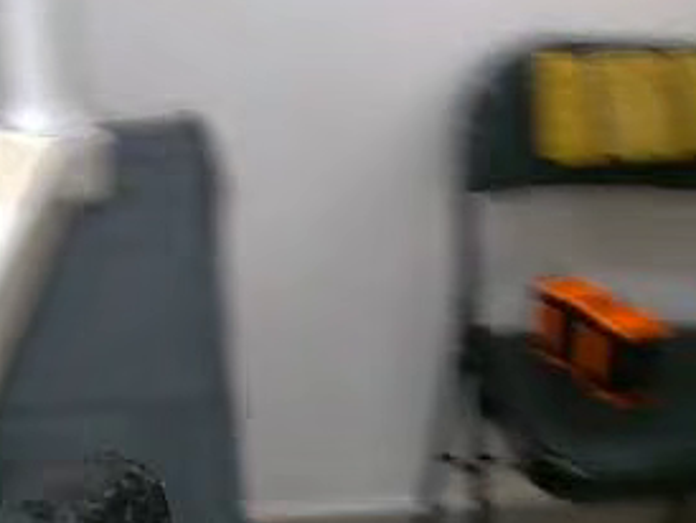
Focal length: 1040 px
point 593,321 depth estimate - 1060 mm
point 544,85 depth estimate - 1149 mm
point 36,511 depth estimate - 80 mm
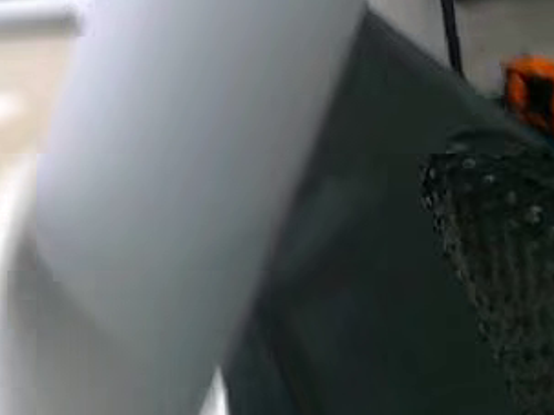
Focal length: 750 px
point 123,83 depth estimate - 90 mm
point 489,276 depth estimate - 91 mm
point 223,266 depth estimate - 98 mm
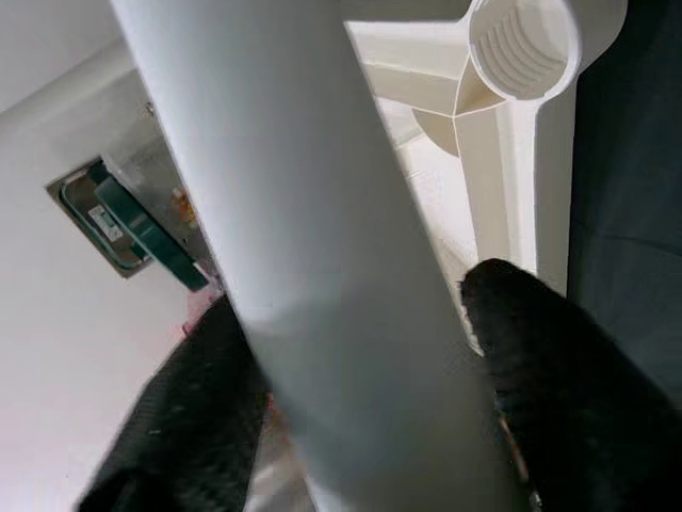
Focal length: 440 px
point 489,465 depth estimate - 73 mm
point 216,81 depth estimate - 71 mm
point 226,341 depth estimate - 72 mm
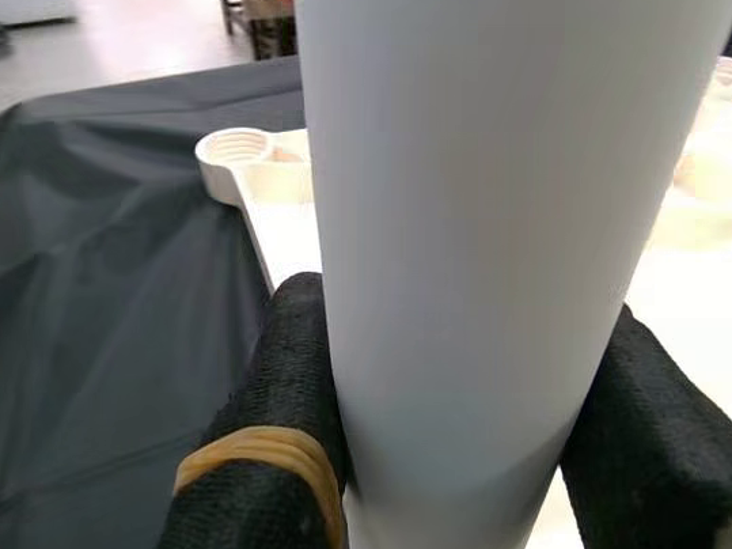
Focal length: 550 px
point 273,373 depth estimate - 66 mm
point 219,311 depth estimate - 290 mm
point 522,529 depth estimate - 81 mm
